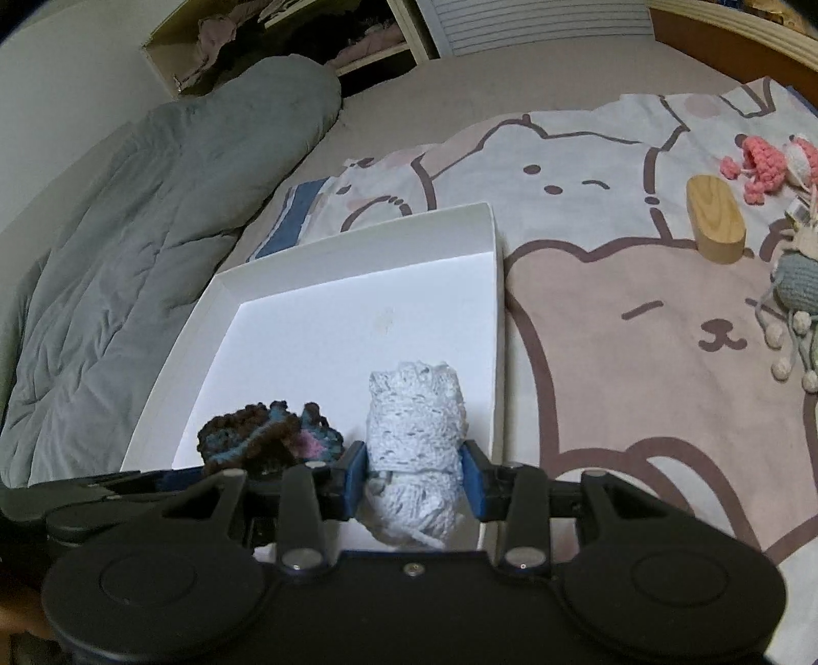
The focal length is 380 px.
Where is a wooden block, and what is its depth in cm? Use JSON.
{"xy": [716, 219], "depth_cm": 21.2}
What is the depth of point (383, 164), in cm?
48.9
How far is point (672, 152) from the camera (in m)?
0.295
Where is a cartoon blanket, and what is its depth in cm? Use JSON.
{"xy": [613, 317], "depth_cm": 22.9}
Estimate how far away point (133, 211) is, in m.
0.586
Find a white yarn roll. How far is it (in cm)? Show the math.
Pixel: (417, 439)
Endpoints: (366, 450), (460, 458)
Apparent size = √((460 − 366)² + (458 − 450)²) = 94 px
Actual size ≈ 3.3 cm
Distance from the camera = focal length × actual size / apparent size = 380 × 3.3 / 94 = 13.3 cm
